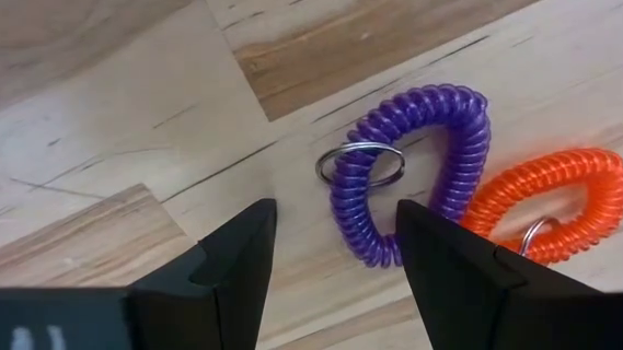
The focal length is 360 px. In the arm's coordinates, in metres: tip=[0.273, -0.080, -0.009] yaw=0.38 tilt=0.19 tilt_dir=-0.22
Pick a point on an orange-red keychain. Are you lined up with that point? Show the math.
Orange-red keychain: pixel (553, 202)
Spot straight below the gripper: (341, 218)
Offset right in the image ≈ 0.069 m
Offset up in the image ≈ 0.002 m
Image right, in the arm's axes = (cos(yaw), sin(yaw)) = (cos(0.38), sin(0.38)) = (0.929, 0.371)
Image up, in the arm's axes = (-sin(yaw), cos(yaw)) = (-0.371, 0.929)
Move = offset right · image right + offset up · image up = 0.069 · (0.929, 0.371) + 0.002 · (-0.371, 0.929) = (0.063, 0.027) m
Goal = tip + move = (0.273, -0.080) + (0.063, 0.027) = (0.336, -0.053) m
Length of the move = √(0.063² + 0.027²) = 0.069 m
Lined up (within 0.02 m)? 0.069 ≥ 0.02, so no
